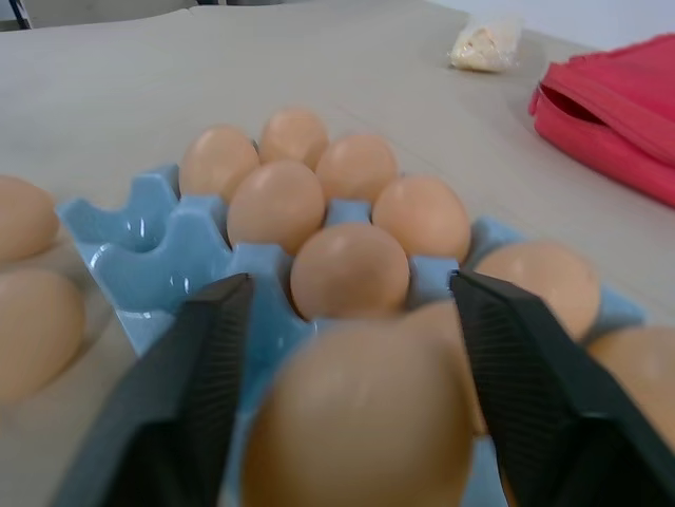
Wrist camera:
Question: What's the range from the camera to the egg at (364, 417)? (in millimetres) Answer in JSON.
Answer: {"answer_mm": 73}

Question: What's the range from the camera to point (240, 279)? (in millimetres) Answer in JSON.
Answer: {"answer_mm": 97}

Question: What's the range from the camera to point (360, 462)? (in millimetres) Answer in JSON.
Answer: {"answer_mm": 71}

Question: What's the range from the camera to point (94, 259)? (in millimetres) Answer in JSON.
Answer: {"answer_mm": 154}

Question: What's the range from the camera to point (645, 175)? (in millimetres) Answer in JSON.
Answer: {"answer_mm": 268}

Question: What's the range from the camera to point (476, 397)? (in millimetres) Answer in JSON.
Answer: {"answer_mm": 90}

